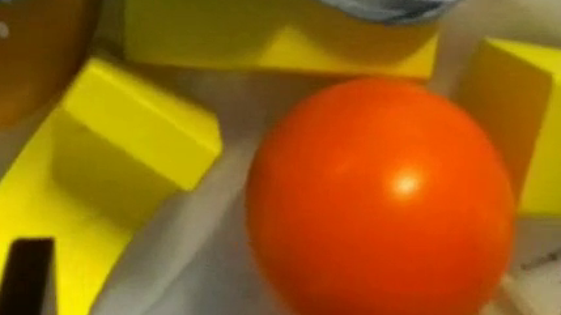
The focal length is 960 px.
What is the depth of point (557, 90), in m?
0.172
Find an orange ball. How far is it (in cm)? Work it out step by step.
Pixel: (382, 213)
Edges: (283, 117), (477, 310)
Apparent size = sqrt((477 - 283)**2 + (310 - 117)**2) = 274 px
Actual size ~ 4.8 cm
Distance from the camera = focal length * actual size / apparent size = 960 * 4.8 / 274 = 16.8 cm
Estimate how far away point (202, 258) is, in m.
0.219
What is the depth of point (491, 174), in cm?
16.6
